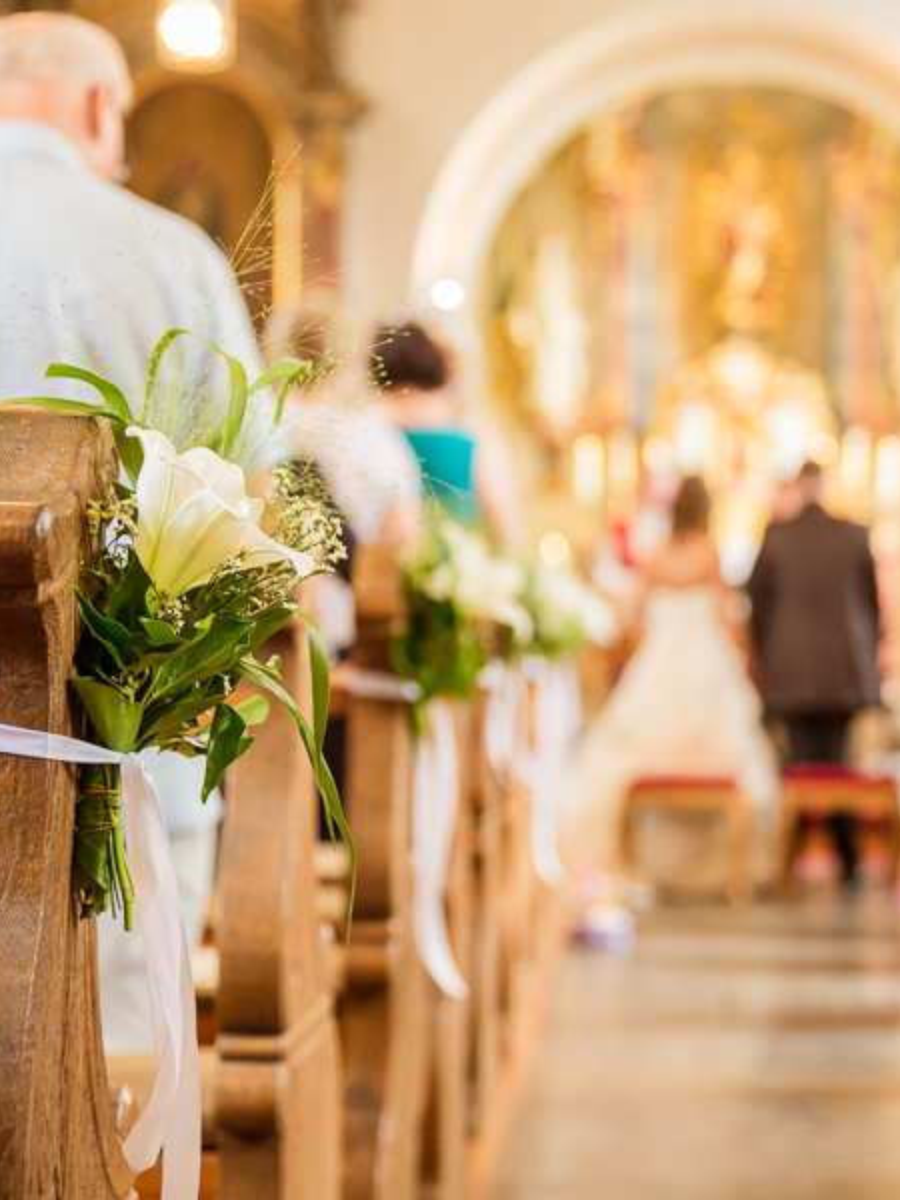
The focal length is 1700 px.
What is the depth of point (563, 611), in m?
5.012
